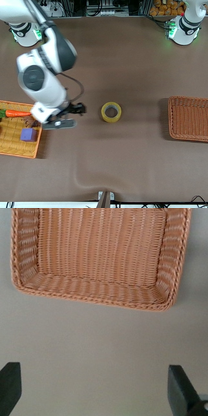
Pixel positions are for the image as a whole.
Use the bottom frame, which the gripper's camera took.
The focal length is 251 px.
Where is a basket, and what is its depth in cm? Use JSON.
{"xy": [24, 229], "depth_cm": 51.6}
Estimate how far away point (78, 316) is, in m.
0.59
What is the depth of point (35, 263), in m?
0.56
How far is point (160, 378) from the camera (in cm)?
62.3
